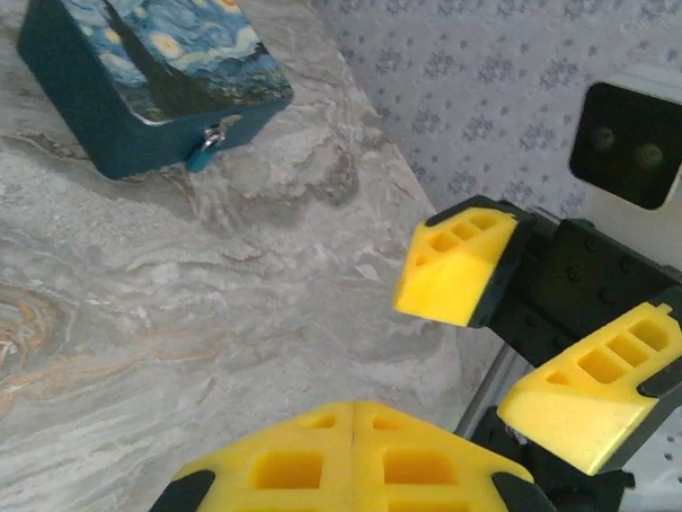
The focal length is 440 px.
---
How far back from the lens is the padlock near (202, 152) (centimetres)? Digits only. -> 37.5
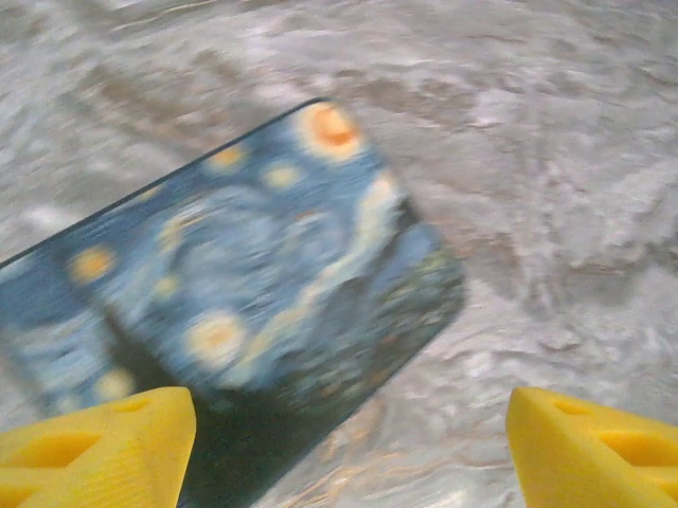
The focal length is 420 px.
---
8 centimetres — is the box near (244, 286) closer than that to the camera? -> No
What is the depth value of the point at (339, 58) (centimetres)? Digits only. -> 30.2
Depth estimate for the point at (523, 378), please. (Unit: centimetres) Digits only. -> 29.6
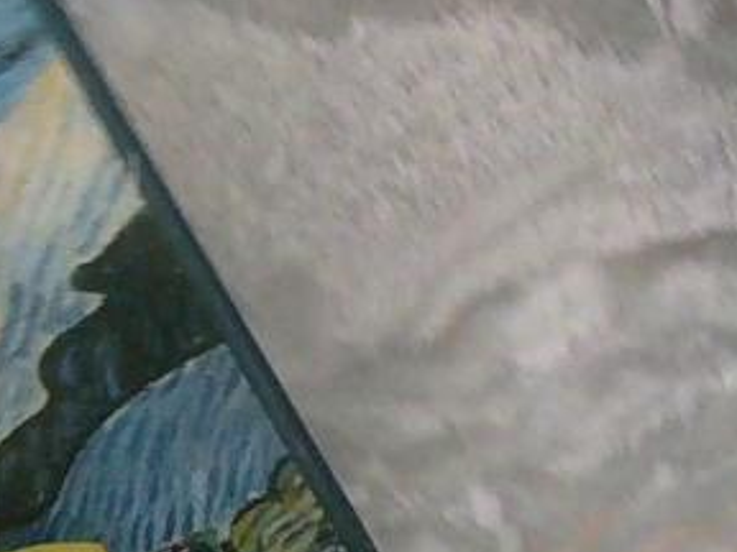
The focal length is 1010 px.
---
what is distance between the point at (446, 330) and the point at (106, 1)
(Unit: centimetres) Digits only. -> 8.3
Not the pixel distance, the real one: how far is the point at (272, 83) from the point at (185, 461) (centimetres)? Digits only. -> 6.7
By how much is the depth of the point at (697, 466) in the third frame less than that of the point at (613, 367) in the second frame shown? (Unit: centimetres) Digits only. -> 13.0
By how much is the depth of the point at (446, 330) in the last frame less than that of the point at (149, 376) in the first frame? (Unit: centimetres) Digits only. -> 11.1
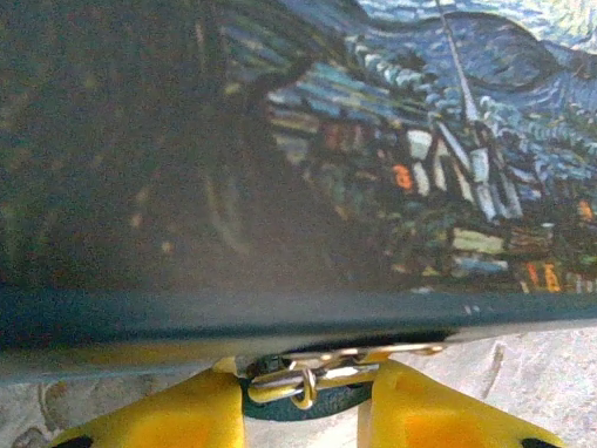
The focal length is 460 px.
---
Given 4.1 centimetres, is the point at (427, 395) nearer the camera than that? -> No
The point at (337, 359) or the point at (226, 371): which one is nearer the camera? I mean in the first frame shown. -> point at (226, 371)
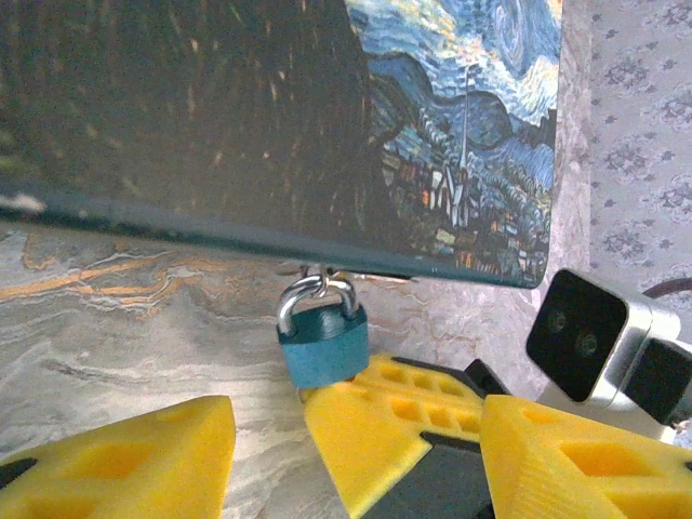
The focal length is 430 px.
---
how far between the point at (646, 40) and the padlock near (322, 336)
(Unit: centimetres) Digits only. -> 66.8
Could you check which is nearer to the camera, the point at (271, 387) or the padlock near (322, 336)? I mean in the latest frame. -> padlock near (322, 336)
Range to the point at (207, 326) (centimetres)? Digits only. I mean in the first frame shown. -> 34.0
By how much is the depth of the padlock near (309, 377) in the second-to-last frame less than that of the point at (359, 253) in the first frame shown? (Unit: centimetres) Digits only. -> 42.9
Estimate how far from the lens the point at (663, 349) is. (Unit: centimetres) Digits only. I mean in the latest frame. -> 13.3
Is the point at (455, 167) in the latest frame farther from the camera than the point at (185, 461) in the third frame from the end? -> No
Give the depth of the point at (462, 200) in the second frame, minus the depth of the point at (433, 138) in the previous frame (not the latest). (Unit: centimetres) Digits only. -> 24.9
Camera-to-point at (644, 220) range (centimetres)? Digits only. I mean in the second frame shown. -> 36.7
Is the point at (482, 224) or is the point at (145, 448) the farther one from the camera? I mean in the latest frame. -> point at (482, 224)
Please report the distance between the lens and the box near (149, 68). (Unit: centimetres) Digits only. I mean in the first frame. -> 30.7
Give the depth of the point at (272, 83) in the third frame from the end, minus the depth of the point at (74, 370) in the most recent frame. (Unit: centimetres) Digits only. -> 7.6
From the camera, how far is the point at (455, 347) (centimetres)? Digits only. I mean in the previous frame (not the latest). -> 17.5
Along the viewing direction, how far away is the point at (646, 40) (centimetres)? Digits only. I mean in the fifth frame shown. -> 55.4
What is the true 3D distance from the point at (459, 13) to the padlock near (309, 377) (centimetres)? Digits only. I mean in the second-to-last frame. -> 6.4
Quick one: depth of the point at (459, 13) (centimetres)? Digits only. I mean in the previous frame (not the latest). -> 7.2
